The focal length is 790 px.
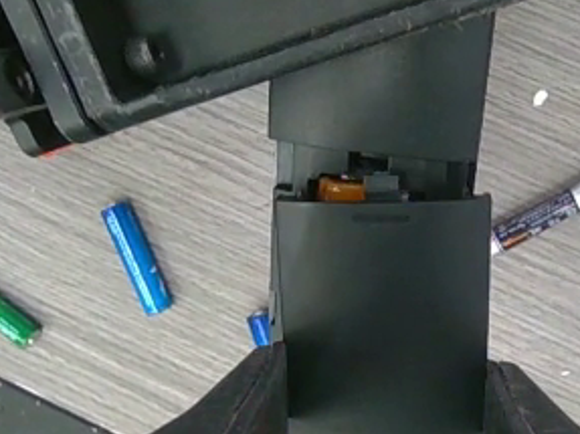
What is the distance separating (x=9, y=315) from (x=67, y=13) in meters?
0.230

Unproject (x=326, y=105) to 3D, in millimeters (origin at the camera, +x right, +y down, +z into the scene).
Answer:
(7, -19, 142)

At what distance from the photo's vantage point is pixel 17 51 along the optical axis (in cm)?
12.3

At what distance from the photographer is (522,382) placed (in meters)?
0.124

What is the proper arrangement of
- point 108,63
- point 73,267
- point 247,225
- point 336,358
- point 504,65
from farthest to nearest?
1. point 73,267
2. point 247,225
3. point 504,65
4. point 336,358
5. point 108,63

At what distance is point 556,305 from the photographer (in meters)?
0.264

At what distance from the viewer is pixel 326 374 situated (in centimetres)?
14.4

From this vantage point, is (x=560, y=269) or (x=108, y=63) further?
(x=560, y=269)

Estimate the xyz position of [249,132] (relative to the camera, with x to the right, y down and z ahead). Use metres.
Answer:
(-0.013, -0.029, 0.287)

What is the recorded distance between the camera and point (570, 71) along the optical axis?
0.817 feet

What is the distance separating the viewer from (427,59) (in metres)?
0.135

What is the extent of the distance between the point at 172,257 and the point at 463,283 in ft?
0.603

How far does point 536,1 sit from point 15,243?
215 millimetres

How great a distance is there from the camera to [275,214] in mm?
139

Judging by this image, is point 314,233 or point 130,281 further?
point 130,281

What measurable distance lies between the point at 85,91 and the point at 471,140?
0.209ft

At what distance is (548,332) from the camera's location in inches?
10.50

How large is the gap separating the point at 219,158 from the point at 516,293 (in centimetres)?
11.6

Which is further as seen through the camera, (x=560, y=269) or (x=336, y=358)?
(x=560, y=269)

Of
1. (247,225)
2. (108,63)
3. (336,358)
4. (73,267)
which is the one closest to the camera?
(108,63)

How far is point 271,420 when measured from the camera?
0.384 feet

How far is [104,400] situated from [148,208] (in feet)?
0.275

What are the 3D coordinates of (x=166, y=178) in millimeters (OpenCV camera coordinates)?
(-44, -13, 300)
